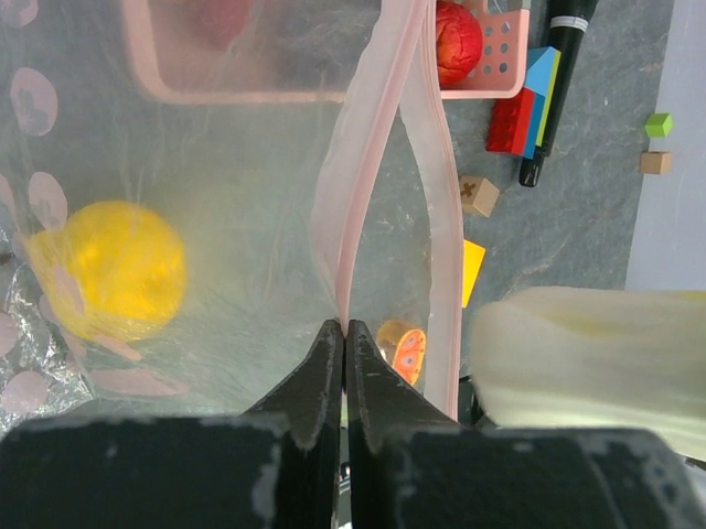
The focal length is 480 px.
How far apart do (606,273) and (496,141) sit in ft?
1.194

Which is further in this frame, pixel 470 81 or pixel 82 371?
pixel 470 81

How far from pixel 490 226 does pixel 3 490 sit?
0.534 meters

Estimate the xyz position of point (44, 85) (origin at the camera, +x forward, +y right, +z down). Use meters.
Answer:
(0.266, -0.174, -0.101)

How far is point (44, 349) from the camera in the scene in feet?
0.969

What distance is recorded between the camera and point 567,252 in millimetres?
642

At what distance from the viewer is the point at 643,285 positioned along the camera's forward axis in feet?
2.531

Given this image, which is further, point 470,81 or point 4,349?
point 470,81

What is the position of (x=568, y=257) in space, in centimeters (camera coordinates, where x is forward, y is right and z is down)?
(64.7, 29.3, -1.0)

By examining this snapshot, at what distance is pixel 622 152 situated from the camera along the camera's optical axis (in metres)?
0.673

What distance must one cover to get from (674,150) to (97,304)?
2.596 ft

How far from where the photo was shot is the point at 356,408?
0.080 meters

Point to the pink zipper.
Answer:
(362, 198)

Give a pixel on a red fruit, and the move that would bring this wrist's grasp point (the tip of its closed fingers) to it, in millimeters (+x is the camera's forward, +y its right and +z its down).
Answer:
(457, 39), offset (205, 80, -187)

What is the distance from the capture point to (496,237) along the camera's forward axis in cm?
54.1

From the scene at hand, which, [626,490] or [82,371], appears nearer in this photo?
[626,490]

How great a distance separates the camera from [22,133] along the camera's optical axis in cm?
26.6

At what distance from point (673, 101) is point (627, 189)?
0.482ft

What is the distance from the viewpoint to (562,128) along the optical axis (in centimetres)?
57.1
